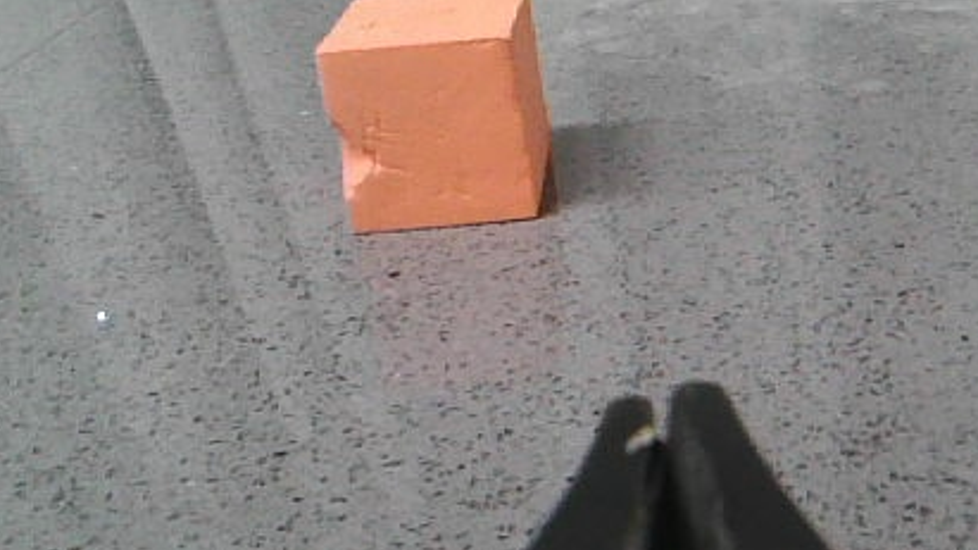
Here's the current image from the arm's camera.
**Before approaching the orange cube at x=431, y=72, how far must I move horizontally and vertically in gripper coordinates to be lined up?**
left 0.073m; down 0.029m

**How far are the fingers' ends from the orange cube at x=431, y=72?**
approx 0.253m

